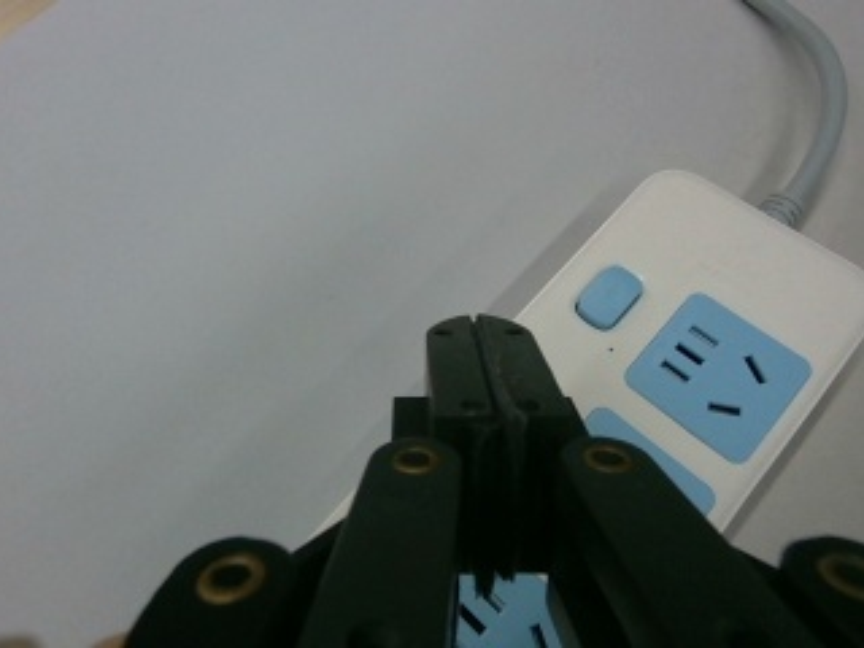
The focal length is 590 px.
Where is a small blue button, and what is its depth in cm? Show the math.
Location: (611, 292)
Endpoints: (593, 281), (625, 313)
Apparent span = √((625 − 593)² + (313 − 281)²) = 45 px
True span ≈ 1.2 cm
Distance from the camera = focal length × true span / apparent span = 590 × 1.2 / 45 = 15.7 cm
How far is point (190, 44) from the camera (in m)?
0.265
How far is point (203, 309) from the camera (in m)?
0.207
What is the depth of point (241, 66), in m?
0.255
